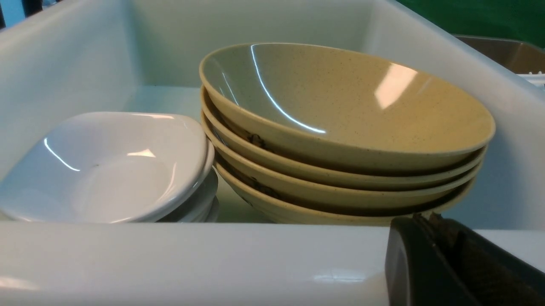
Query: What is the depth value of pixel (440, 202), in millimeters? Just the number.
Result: 263
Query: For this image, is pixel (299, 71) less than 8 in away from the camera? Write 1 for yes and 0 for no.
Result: 0
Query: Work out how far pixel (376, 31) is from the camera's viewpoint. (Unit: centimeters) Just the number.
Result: 54.1
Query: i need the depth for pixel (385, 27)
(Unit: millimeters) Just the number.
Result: 514
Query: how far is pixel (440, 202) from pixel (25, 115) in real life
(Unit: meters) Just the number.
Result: 0.329
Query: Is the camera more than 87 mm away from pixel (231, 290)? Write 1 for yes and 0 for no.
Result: 1
